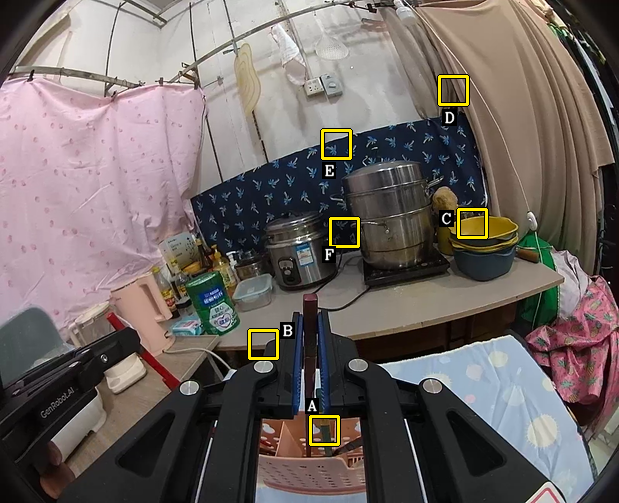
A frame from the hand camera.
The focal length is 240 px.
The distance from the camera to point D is 731 millimetres.
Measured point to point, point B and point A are 498 millimetres apart.
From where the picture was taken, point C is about 677 millimetres away.
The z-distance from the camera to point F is 1108 millimetres.
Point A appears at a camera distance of 144 millimetres.
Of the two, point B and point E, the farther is point E.
